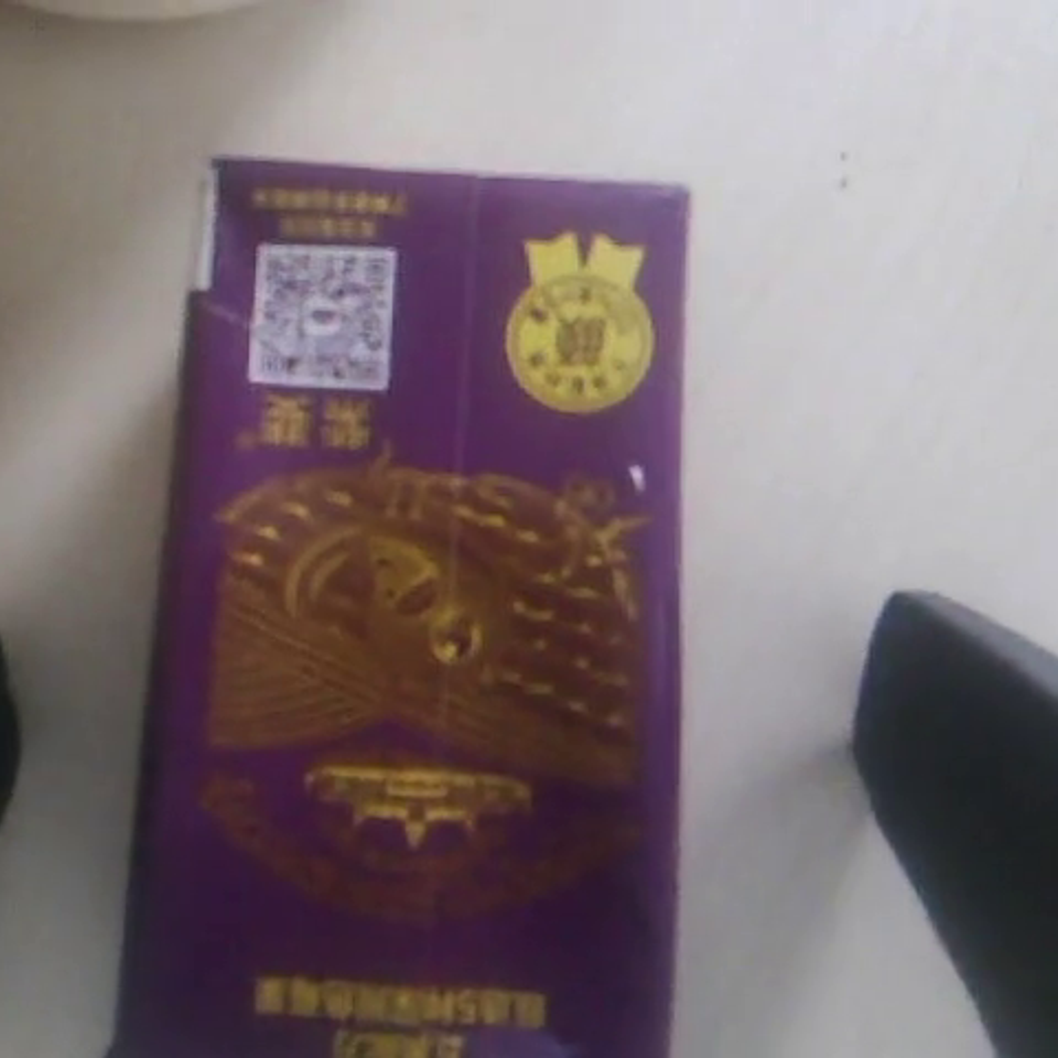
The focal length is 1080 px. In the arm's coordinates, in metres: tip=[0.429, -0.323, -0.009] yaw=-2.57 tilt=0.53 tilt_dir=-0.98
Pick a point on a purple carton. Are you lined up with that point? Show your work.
Purple carton: pixel (430, 596)
Going straight down, the gripper lands at: (451, 769)
Offset right in the image ≈ -0.002 m
Offset up in the image ≈ 0.017 m
Image right, in the arm's axes = (cos(yaw), sin(yaw)) = (cos(-2.57), sin(-2.57)) = (-0.841, -0.541)
Image up, in the arm's axes = (-sin(yaw), cos(yaw)) = (0.541, -0.841)
Move = offset right * image right + offset up * image up = -0.002 * (-0.841, -0.541) + 0.017 * (0.541, -0.841) = (0.011, -0.013) m
New position = tip + move = (0.429, -0.323) + (0.011, -0.013) = (0.440, -0.336) m
Length of the move = sqrt(0.011^2 + (-0.013)^2) = 0.017 m
Lined up (within 0.02 m)? 0.017 < 0.02, so yes
